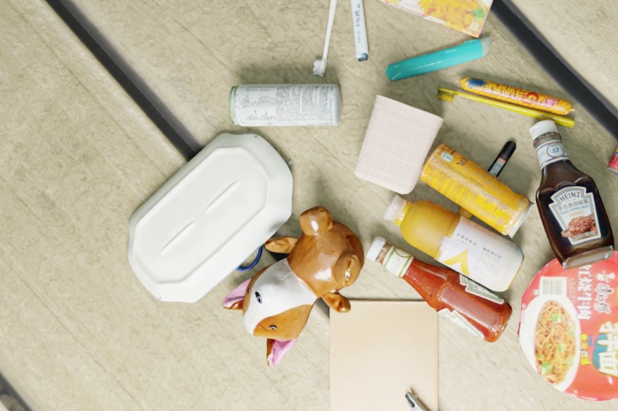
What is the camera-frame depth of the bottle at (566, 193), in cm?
98.4
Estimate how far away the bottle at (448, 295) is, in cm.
102.0
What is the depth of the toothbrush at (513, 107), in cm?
104.2
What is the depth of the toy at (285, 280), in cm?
100.9
